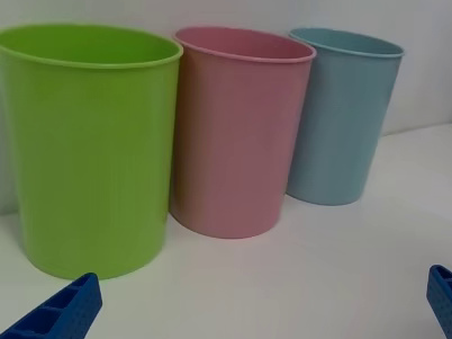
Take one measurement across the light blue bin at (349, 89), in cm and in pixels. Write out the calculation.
Real span: about 26.0 cm
Edges: (343, 203), (347, 32)
Span in the image = sqrt((347 - 343)^2 + (203 - 32)^2) = 171 px
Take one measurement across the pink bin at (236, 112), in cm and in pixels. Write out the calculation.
Real span: about 26.8 cm
Edges: (240, 236), (246, 30)
Span in the image = sqrt((246 - 240)^2 + (236 - 30)^2) = 206 px
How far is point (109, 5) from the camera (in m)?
0.502
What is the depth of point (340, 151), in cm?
60.9
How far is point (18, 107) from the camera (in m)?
0.381
